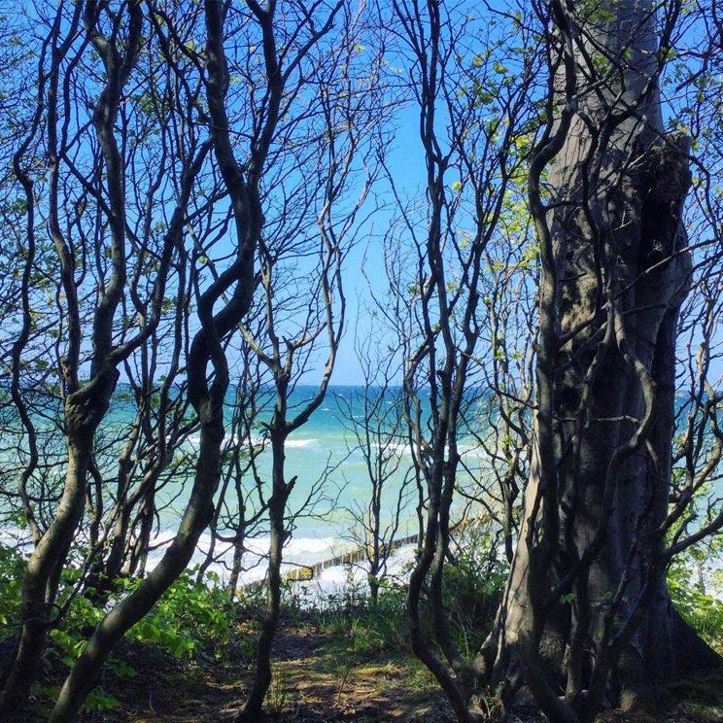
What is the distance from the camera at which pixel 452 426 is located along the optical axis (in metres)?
2.70

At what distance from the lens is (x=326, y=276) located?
14.1 ft

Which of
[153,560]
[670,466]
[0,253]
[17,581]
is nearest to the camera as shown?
[17,581]

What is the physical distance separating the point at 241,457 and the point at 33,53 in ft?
11.7

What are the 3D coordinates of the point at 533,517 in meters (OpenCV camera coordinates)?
(0.65, 0.59, 2.69)

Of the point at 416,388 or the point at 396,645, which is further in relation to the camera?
the point at 416,388

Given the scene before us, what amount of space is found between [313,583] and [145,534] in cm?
525

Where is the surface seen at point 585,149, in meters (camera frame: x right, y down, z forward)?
(1.24, -1.18, 3.93)

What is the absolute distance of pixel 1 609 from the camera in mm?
2936

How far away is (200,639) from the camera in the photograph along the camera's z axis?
4.50 meters

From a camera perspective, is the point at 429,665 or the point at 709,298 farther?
the point at 709,298

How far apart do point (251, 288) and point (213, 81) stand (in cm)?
73

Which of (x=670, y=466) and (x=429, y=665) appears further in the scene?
(x=670, y=466)

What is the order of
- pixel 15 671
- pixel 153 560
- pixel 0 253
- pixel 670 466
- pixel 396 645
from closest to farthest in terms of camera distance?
pixel 15 671, pixel 670 466, pixel 396 645, pixel 0 253, pixel 153 560

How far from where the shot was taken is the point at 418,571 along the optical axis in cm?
259

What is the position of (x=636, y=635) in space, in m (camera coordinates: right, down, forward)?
(1.40, 1.39, 3.61)

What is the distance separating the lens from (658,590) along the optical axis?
3.77 m

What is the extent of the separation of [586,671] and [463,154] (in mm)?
2539

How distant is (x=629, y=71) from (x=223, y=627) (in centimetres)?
365

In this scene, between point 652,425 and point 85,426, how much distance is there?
1.98m

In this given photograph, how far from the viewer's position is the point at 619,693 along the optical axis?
11.2 feet

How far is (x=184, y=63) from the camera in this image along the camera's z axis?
12.6 ft

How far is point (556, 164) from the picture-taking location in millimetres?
4086
